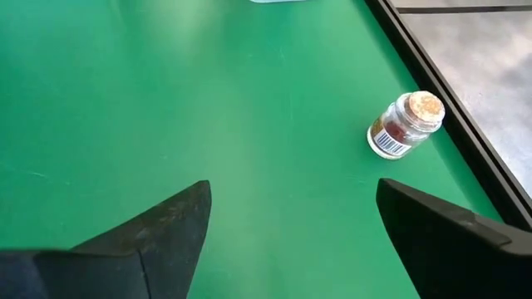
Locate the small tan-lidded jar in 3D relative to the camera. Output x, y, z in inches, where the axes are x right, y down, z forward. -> 4.5, -0.9, 8.3
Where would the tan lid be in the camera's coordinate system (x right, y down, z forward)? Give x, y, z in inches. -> 5.0, -1.4, 8.3
